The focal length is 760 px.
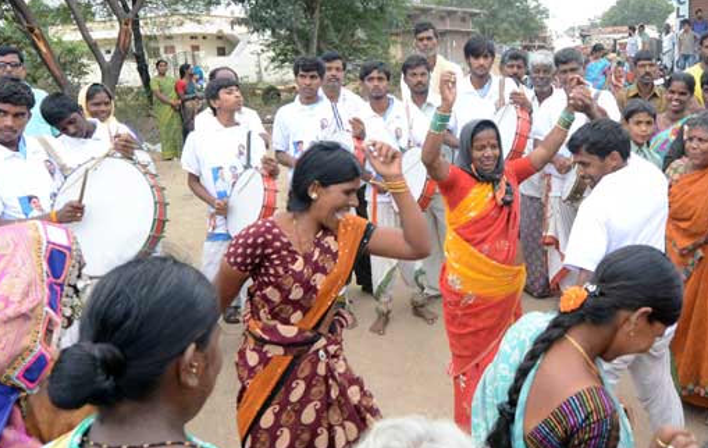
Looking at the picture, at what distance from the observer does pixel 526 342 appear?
2.12 m

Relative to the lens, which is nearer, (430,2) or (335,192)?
(335,192)

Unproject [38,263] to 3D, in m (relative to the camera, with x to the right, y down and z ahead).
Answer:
(-0.81, 0.11, 2.11)

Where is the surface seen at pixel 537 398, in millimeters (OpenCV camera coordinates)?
(492, 469, 1963)

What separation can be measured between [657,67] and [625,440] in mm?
5379

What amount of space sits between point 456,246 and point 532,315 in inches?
75.2

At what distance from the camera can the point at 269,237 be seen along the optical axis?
9.46 ft

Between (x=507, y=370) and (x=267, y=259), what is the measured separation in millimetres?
1106

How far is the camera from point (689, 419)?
4.28m

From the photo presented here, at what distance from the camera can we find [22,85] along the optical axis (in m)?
4.56

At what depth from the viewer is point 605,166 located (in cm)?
381

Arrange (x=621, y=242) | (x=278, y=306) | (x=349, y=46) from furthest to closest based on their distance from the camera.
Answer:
1. (x=349, y=46)
2. (x=621, y=242)
3. (x=278, y=306)

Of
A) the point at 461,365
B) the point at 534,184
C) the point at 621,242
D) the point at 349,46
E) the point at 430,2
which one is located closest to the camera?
the point at 621,242

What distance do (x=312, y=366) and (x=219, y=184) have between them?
3146 mm

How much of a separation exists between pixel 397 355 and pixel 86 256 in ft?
7.94

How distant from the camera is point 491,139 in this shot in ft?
13.8

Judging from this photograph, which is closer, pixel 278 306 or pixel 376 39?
pixel 278 306

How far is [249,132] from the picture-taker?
5.83m

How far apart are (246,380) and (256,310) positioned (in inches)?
10.5

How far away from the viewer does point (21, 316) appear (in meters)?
2.01

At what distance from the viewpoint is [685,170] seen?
13.9ft

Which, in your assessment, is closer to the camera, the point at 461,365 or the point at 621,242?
the point at 621,242

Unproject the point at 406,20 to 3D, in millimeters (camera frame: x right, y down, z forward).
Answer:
(1550, -5747, 21659)
